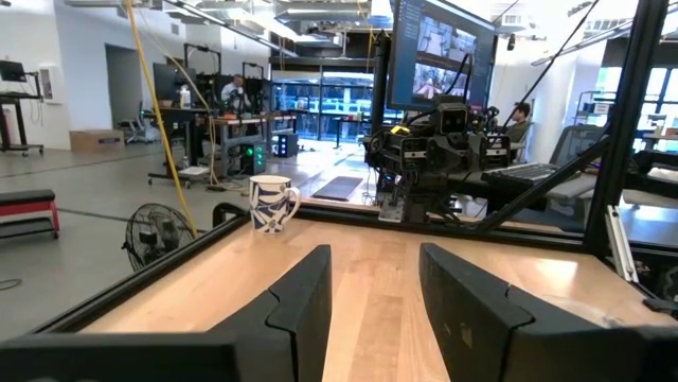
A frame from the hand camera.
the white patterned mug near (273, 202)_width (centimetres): 10.2
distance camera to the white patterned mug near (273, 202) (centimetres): 66.5
